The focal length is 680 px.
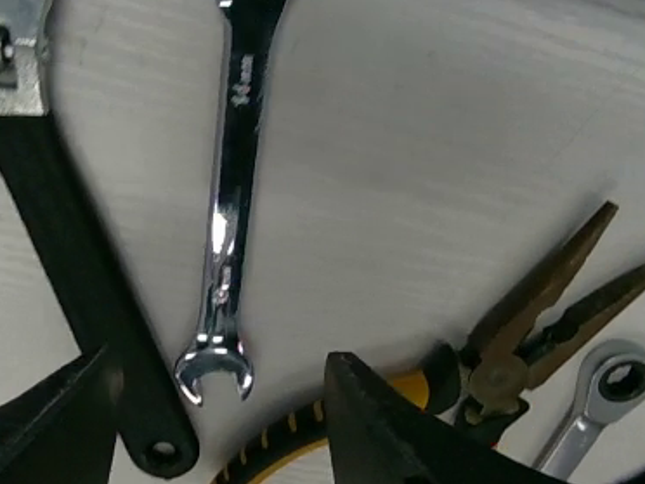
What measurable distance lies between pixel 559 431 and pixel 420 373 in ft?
0.183

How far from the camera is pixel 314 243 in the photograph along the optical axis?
196 millimetres

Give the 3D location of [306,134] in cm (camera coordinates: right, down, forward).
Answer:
(-0.5, -2.8, 18.3)

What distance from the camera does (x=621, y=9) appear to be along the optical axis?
0.178 metres

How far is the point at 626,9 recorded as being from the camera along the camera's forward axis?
0.584 feet

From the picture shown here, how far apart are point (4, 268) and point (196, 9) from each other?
0.304ft

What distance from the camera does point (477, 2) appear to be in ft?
0.570

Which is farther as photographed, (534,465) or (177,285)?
(534,465)

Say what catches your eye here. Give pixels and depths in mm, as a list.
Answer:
- silver spanner (238, 120): 177 mm
- black adjustable wrench (39, 189): 176 mm

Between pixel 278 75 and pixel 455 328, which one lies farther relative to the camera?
pixel 455 328

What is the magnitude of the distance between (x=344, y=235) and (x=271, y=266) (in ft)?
0.075

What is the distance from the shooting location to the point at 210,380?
21.3 centimetres

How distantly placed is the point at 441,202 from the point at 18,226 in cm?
12.0

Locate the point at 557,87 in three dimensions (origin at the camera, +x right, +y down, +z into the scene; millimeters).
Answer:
(60, -39, 184)

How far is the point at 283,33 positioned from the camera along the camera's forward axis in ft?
0.565

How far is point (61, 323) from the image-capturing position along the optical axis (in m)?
0.200

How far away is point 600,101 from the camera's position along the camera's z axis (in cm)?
18.7
